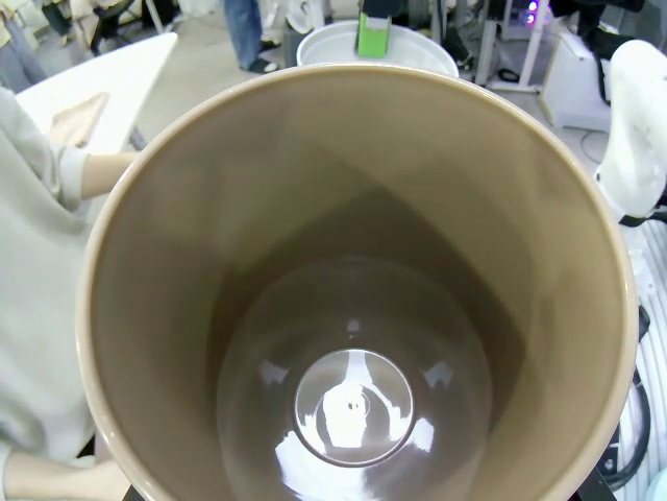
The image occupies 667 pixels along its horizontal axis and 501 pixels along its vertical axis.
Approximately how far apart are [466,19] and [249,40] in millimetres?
1341

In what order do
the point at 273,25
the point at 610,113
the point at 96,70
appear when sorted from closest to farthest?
the point at 96,70 < the point at 610,113 < the point at 273,25

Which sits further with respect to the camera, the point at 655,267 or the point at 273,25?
the point at 273,25

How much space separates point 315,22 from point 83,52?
241.0 cm

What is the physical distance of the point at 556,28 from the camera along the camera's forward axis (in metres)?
2.096

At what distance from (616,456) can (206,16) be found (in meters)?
3.549

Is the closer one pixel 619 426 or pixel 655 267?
pixel 619 426

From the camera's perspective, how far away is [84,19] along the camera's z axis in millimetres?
2065

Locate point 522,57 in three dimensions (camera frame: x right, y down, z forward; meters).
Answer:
(1.283, -1.355, 2.115)

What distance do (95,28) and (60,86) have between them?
2.003 m

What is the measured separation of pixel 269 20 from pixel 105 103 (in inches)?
82.84

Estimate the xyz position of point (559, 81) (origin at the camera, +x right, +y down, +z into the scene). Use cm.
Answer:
(120.8, -94.0, 163.5)

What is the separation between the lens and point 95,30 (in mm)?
2096

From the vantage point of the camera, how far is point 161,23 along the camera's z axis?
2.415 meters

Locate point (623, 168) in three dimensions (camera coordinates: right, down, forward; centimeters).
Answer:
(40.6, -12.4, 41.3)

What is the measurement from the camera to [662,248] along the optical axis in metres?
0.600

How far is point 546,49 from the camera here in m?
2.069

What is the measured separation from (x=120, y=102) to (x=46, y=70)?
3088 millimetres

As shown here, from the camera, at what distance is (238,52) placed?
78.16 inches

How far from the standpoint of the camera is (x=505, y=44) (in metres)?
2.193

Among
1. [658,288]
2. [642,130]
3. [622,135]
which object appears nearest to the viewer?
[642,130]

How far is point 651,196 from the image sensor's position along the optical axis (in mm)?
399

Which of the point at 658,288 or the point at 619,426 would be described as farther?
the point at 658,288
